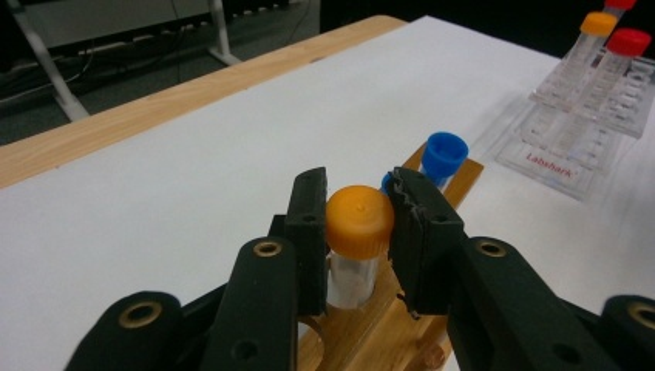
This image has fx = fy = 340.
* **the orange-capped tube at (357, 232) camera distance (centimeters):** 8
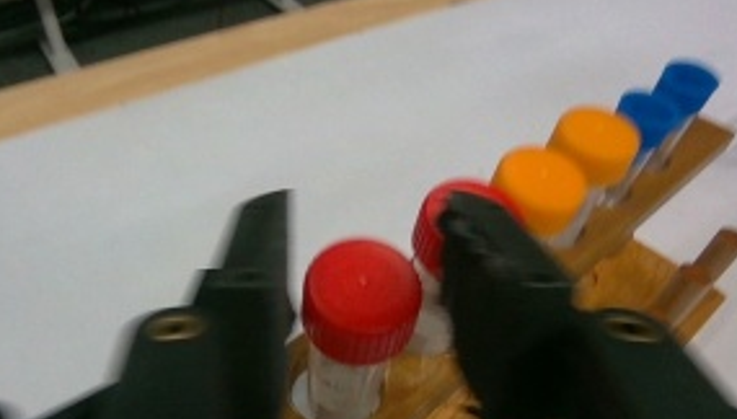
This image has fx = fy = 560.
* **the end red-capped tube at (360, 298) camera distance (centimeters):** 9
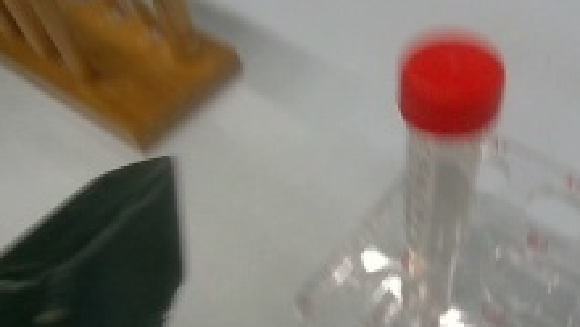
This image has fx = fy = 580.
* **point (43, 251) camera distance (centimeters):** 6
